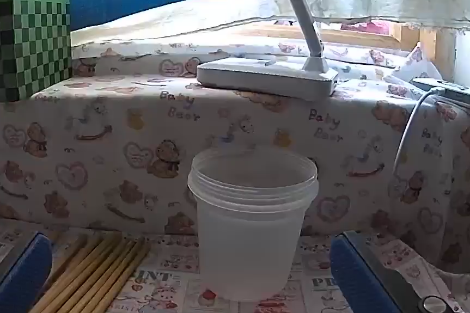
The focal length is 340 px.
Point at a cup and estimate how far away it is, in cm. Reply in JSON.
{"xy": [249, 227], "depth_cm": 21.5}
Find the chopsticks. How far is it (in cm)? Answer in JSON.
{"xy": [78, 308], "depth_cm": 22.0}
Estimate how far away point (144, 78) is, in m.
0.370
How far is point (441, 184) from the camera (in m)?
0.278
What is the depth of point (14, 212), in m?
0.337
